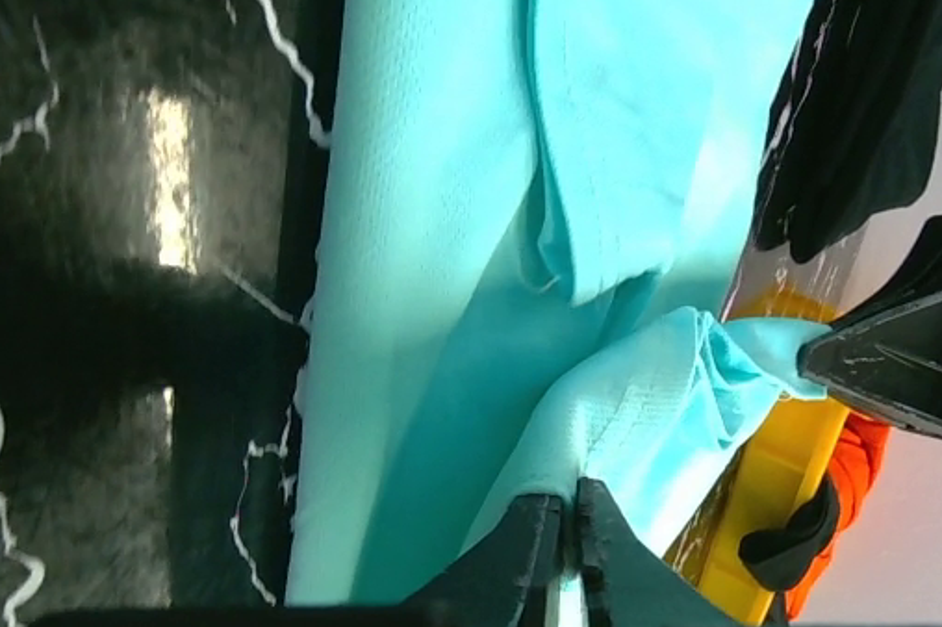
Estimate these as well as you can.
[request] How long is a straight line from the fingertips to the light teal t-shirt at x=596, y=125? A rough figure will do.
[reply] 0.08 m
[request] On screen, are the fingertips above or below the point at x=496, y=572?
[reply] above
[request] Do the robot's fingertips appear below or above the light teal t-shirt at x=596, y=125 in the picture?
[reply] below
